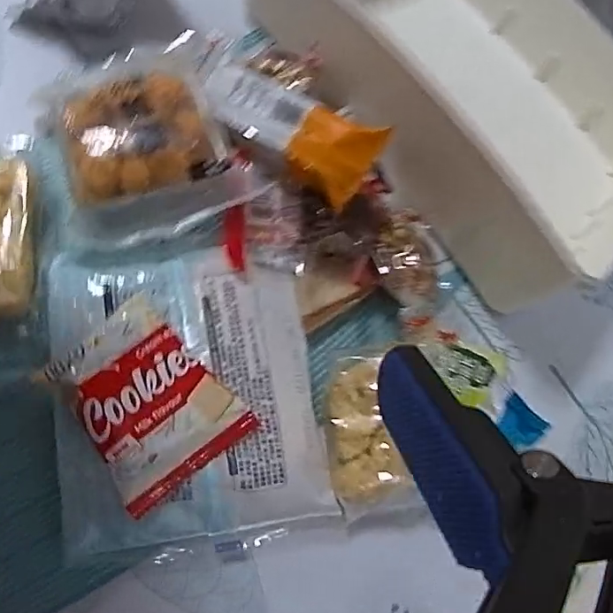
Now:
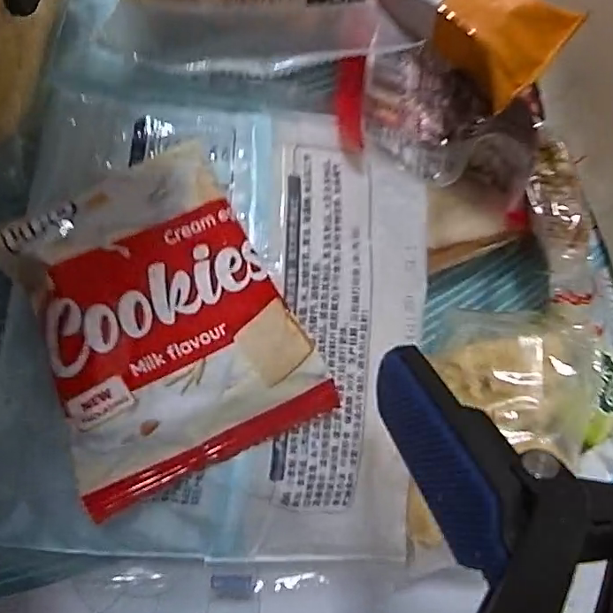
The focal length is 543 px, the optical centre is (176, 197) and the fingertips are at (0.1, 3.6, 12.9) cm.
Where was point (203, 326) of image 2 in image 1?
[168, 397]
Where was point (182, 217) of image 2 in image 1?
[143, 340]
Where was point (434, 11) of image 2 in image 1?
[282, 155]
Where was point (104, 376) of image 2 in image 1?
[121, 435]
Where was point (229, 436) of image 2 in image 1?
[199, 454]
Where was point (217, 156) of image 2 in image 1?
[156, 295]
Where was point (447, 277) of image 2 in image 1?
[327, 328]
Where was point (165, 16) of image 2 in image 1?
[106, 211]
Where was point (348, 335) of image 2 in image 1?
[257, 383]
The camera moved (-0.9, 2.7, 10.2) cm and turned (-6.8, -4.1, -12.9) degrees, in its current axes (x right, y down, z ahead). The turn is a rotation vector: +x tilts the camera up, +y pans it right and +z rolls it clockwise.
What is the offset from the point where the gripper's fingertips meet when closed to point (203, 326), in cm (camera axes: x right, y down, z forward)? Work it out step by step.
In image 1: (168, 397)
Lens distortion: small
Without the rotation = (168, 397) rotated by (6.8, 4.1, 12.9) degrees = (170, 325)
Disparity in x = 170 - 203 = -33 px
Pixels from centre = 170 - 176 = -6 px
Depth = (focal length * move right - pixels from centre * move ahead) / disparity = (543 * (-0.9) - (-6) * 10.2) / (-33) = (-488.7 - (-61.2)) / (-33) = -427.5 / (-33) = 13.0 cm
Right of the camera = (x - centre x) * depth / focal length = (203 - 176) * 13.0 / 543 = 0.6 cm
Down from the camera = (y - centre y) * depth / focal length = (326 - 197) * 13.0 / 543 = 3.1 cm
Offset = (right, down, depth) - fingertips = (0.6, 3.1, 13.0) - (0.1, 3.6, 12.9) = (0.5, -0.5, 0.1) cm
Between the fingers? yes
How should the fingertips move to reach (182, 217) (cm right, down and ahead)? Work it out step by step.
In image 1: (143, 340)
Lens distortion: too large to triangulate
Depth by eye: about 14.8 cm
Right of the camera = (x - centre x) * depth / focal length = (182 - 176) * 14.8 / 543 = 0.2 cm
Down from the camera = (y - centre y) * depth / focal length = (217 - 197) * 14.8 / 543 = 0.5 cm
Offset = (right, down, depth) - fingertips = (0.2, 0.5, 14.8) - (0.1, 3.6, 12.9) = (0.1, -3.1, 1.9) cm
Between the fingers? no
